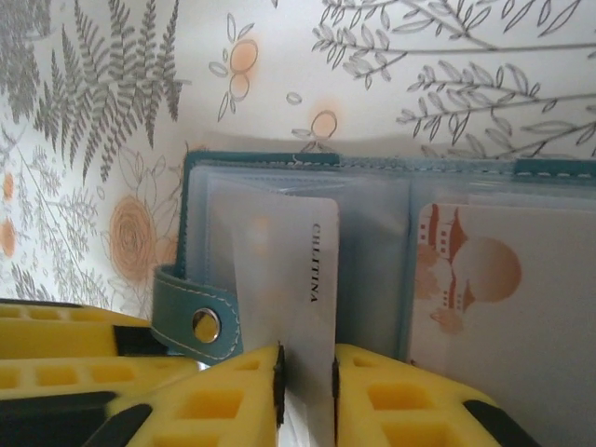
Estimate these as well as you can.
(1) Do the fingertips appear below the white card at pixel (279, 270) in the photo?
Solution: Yes
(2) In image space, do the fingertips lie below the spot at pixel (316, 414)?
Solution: No
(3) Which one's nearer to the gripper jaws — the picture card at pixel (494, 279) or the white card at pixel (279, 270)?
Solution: The white card
